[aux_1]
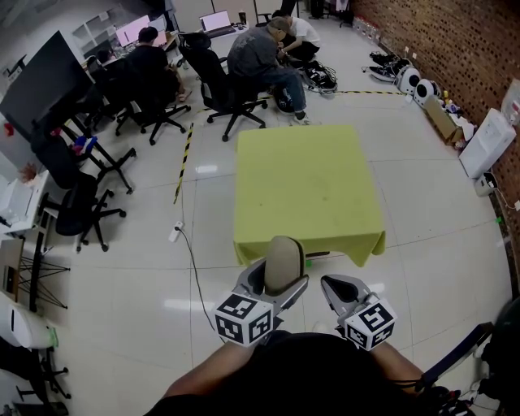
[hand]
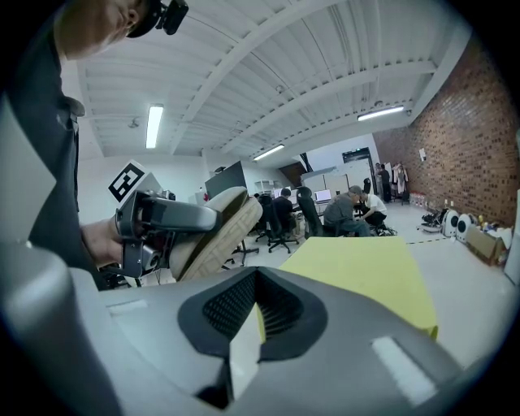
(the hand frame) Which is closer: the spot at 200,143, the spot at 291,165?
the spot at 200,143
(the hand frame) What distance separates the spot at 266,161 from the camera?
16.1 feet
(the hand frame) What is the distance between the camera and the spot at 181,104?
4.9 feet
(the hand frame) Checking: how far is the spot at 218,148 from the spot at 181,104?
6.9 feet
